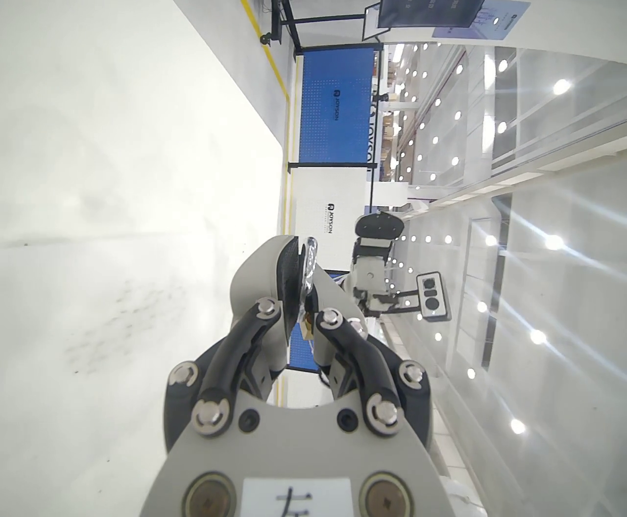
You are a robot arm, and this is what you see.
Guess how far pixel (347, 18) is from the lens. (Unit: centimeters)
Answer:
Close to 223.5 cm.
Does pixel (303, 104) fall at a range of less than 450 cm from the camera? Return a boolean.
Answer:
true
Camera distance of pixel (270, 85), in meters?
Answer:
Maybe 2.295 m.
